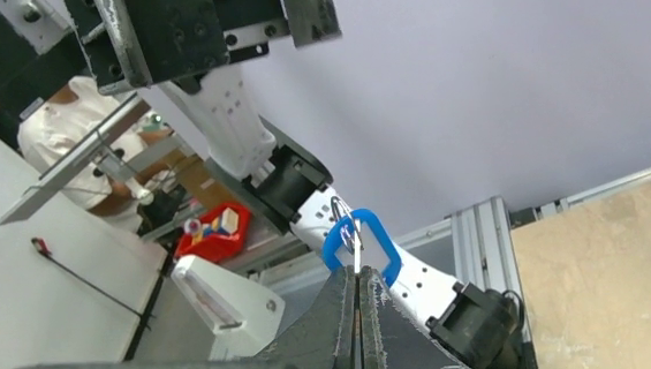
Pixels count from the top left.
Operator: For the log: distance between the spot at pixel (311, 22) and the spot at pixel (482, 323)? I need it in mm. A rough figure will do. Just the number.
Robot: 378
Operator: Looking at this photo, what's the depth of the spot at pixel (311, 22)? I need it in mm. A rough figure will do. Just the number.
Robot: 200
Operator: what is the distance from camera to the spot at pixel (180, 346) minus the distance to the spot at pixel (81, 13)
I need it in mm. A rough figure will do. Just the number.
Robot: 2373
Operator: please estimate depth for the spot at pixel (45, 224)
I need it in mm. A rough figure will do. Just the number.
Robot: 2728
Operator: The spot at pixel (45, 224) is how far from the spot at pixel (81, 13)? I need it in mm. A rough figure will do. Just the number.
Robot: 2866
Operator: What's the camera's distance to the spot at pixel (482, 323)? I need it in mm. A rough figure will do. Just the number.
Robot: 478
